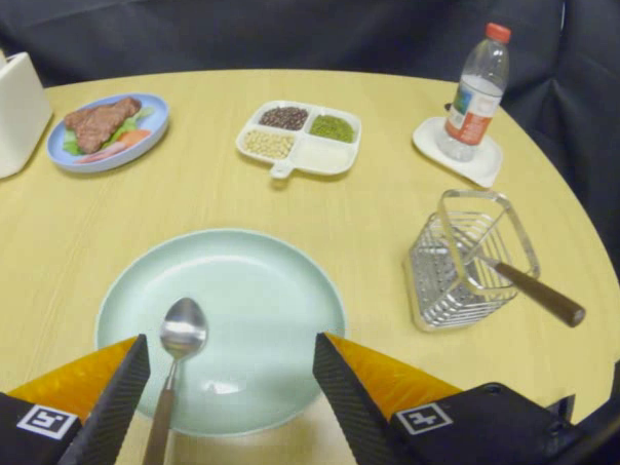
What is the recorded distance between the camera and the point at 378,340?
0.867 feet

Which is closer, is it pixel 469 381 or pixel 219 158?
pixel 469 381

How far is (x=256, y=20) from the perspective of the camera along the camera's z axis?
0.601 m

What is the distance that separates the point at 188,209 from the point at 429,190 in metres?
0.293

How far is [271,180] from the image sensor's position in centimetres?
38.7

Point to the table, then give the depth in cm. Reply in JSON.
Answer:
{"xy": [4, 273], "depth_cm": 24.2}

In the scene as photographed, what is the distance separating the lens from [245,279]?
28.4 centimetres

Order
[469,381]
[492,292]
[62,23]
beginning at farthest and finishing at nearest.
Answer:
1. [62,23]
2. [469,381]
3. [492,292]

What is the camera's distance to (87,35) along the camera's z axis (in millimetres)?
524

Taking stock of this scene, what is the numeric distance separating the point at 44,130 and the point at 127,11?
40.7 centimetres

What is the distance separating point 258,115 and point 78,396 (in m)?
0.465

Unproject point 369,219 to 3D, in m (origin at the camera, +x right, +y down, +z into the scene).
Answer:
(0.065, -0.015, 0.358)

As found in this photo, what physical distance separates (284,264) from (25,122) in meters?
0.459

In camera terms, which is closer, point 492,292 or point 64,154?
point 492,292

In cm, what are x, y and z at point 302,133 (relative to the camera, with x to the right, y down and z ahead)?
(-0.7, -15.0, 42.7)

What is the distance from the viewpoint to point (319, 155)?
0.407m

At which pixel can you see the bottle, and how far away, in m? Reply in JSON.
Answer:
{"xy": [476, 93], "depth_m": 0.341}

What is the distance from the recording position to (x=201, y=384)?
217 millimetres

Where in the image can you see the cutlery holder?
(466, 263)

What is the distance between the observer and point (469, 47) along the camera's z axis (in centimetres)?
68.4

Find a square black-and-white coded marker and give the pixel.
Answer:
[45,420]

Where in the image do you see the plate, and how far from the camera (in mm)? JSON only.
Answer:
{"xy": [280, 283], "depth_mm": 285}
